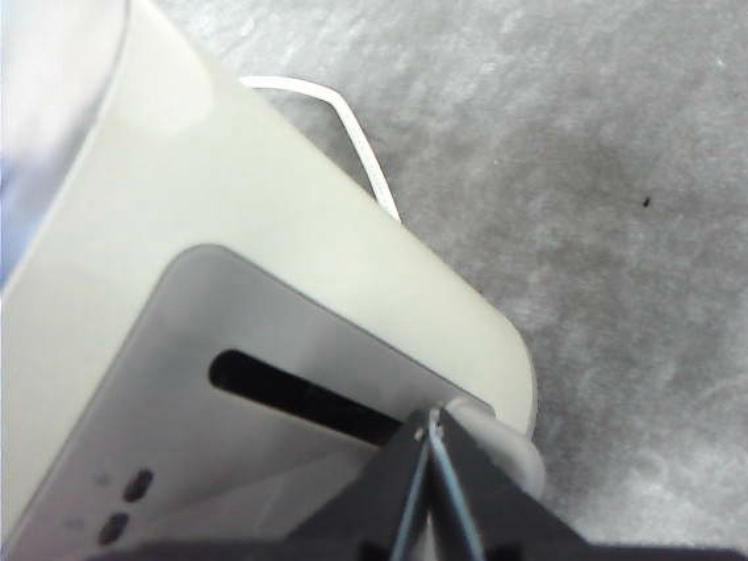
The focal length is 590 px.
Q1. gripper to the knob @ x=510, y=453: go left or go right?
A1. Right.

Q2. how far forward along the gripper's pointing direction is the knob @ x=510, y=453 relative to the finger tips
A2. ~2.1 centimetres.

